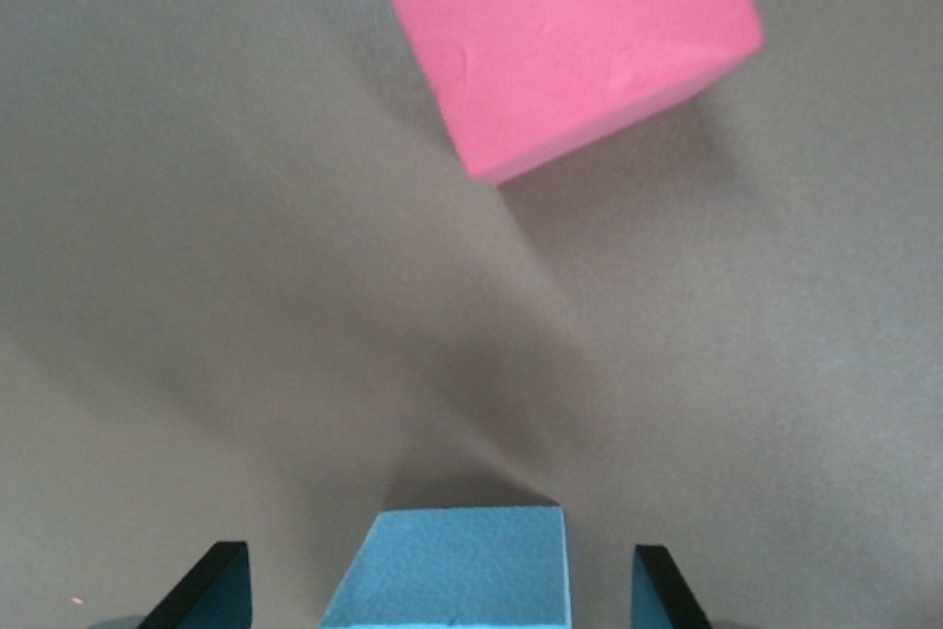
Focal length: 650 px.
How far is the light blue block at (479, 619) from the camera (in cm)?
15.5
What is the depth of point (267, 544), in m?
0.22
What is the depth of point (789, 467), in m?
0.20
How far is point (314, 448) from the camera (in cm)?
21.0
